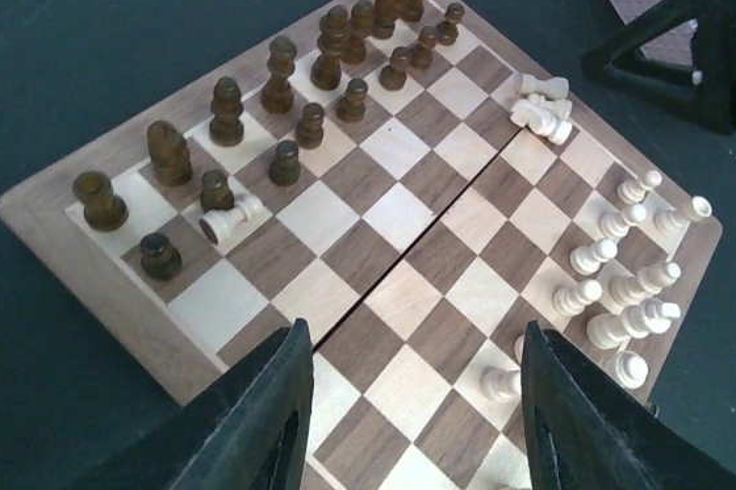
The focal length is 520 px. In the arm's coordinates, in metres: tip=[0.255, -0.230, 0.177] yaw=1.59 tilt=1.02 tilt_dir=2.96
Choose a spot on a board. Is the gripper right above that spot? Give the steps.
Board: pixel (404, 418)
Going straight down, the gripper lands at: (313, 425)
Gap right in the picture ≈ 0.039 m
Gap up in the picture ≈ 0.004 m
Picture right, in the arm's axes = (cos(yaw), sin(yaw)) = (cos(1.59), sin(1.59)) = (-0.019, 1.000)
Picture up, in the arm's axes = (-sin(yaw), cos(yaw)) = (-1.000, -0.019)
Move = gap right × picture right + gap up × picture up = 0.039 × (-0.019, 1.000) + 0.004 × (-1.000, -0.019) = (-0.005, 0.039) m
Goal = tip + move = (0.255, -0.230) + (-0.005, 0.039) = (0.250, -0.191) m
Distance to move = √((-0.005)² + 0.039²) = 0.039 m
Lined up (within 0.02 m)? 0.039 ≥ 0.02, so no
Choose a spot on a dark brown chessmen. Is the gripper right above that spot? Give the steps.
Dark brown chessmen: pixel (105, 210)
Going straight down, the gripper lands at: (313, 425)
Gap right in the picture ≈ -0.098 m
Gap up in the picture ≈ 0.076 m
Picture right, in the arm's axes = (cos(yaw), sin(yaw)) = (cos(1.59), sin(1.59)) = (-0.019, 1.000)
Picture up, in the arm's axes = (-sin(yaw), cos(yaw)) = (-1.000, -0.019)
Move = gap right × picture right + gap up × picture up = -0.098 × (-0.019, 1.000) + 0.076 × (-1.000, -0.019) = (-0.074, -0.099) m
Goal = tip + move = (0.255, -0.230) + (-0.074, -0.099) = (0.181, -0.329) m
Distance to move = √((-0.074)² + (-0.099)²) = 0.124 m
Lined up (within 0.02 m)? 0.124 ≥ 0.02, so no
